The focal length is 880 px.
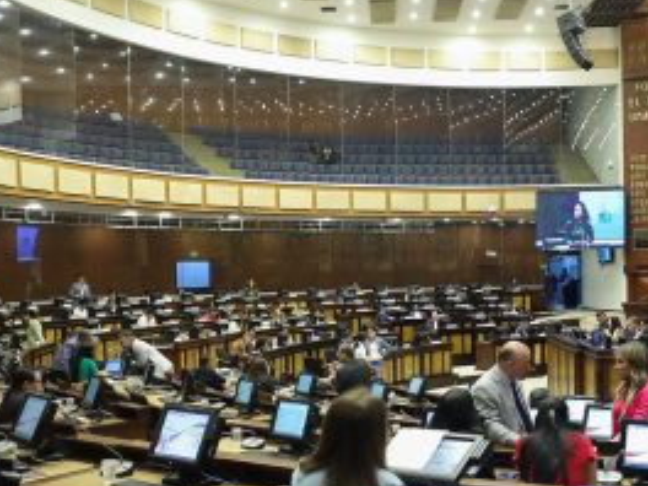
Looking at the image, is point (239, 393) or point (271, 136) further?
point (271, 136)

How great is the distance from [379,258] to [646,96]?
9.00 metres

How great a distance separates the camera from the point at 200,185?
22096 mm

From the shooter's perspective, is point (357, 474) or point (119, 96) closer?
point (357, 474)

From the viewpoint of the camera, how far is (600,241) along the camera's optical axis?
1981 centimetres

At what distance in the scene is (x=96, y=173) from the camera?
19.4 meters

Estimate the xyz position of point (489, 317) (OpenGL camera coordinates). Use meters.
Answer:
(3.59, -1.67, -19.26)

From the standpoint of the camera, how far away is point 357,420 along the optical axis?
2.92 meters

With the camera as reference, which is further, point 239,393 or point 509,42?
point 509,42

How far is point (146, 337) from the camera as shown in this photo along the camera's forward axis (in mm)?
14571

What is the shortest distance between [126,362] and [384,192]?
15.7 meters

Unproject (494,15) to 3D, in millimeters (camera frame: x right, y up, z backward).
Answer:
(4128, 5464, -22016)

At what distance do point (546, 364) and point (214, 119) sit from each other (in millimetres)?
15124

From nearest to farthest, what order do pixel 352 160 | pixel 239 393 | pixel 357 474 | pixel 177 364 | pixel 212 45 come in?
pixel 357 474
pixel 239 393
pixel 177 364
pixel 212 45
pixel 352 160

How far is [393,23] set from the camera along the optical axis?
75.5 ft

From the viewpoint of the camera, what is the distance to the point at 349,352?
11576 mm

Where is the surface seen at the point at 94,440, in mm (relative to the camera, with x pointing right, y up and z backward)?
(-1412, -1219, -5335)

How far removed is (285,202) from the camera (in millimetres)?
23627

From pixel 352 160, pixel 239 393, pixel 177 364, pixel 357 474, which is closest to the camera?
pixel 357 474

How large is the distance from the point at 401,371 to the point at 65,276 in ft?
33.7

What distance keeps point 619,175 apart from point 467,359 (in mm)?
7279

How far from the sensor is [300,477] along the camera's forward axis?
122 inches

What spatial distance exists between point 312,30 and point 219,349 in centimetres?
1095
